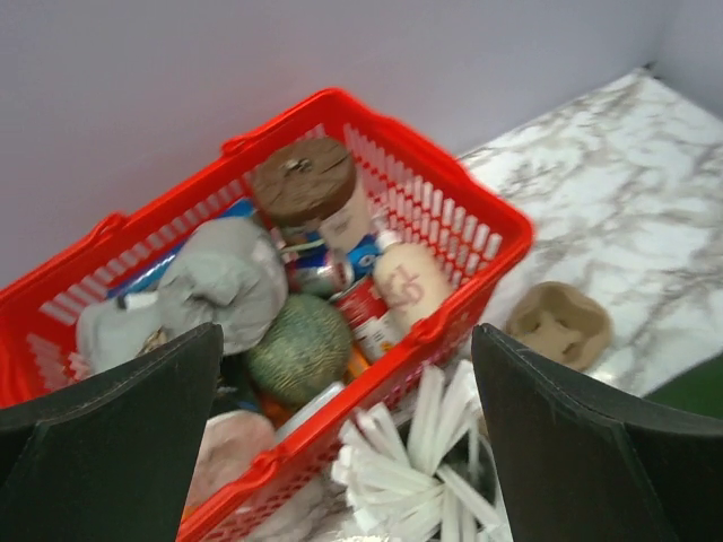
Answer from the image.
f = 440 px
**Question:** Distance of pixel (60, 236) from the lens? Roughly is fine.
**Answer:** about 53 cm

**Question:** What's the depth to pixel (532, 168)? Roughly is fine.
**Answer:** about 74 cm

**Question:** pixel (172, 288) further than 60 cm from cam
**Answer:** no

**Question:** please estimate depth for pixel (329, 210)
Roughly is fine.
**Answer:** about 48 cm

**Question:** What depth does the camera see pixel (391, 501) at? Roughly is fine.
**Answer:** about 36 cm

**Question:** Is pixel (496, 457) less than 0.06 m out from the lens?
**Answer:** no

